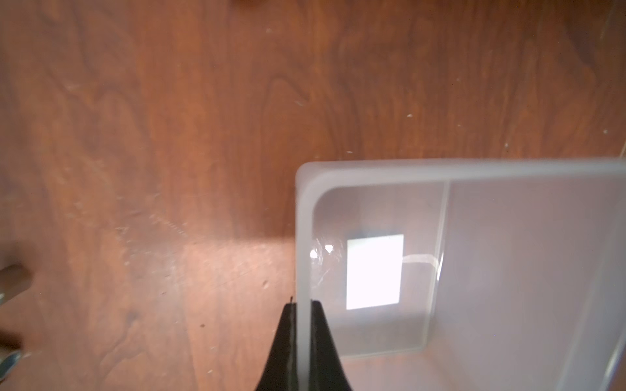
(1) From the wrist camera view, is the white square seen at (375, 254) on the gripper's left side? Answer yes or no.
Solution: no
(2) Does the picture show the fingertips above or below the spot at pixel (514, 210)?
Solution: below
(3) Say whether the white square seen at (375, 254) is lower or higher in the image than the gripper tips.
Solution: higher
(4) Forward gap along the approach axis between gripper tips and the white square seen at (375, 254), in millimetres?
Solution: about 47 millimetres
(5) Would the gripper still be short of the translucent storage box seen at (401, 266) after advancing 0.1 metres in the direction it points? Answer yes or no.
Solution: no
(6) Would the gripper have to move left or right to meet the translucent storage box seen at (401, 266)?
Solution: right
